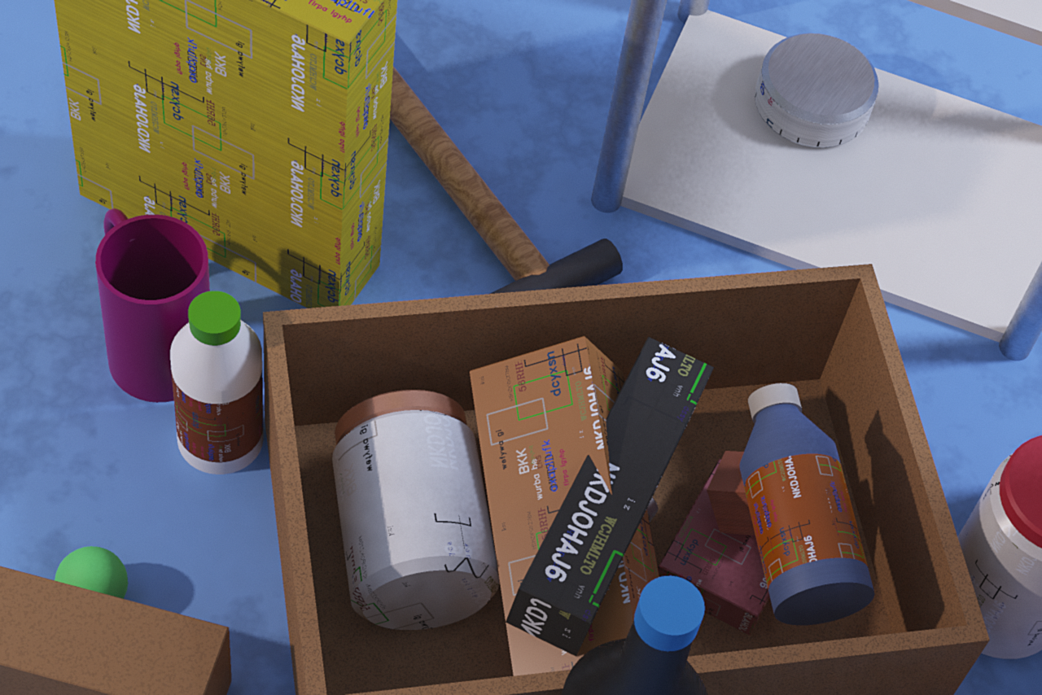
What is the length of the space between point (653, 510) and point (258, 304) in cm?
30.0

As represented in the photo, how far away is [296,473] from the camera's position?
3.820 feet

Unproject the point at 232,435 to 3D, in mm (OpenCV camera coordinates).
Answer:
(-177, 54, 1260)

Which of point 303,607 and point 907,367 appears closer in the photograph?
point 303,607

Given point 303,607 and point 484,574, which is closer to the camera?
point 303,607

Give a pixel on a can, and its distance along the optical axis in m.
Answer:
[816,89], 1.462 m

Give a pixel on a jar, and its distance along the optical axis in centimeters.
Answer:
(413, 511), 119.1 centimeters

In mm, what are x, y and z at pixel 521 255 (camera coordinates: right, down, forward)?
(0, -62, 1382)

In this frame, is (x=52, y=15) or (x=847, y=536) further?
(x=52, y=15)

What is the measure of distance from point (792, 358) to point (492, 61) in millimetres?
335

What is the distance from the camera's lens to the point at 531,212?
1.43 metres

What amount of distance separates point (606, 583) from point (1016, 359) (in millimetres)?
406

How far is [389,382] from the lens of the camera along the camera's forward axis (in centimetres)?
129.2

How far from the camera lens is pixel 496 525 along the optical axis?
1207 millimetres

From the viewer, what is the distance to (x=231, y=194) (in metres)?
1.31

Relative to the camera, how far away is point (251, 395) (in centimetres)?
123.9

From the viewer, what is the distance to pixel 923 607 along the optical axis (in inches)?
47.96

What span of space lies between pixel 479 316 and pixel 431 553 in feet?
0.51

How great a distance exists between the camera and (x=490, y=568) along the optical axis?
47.18 inches
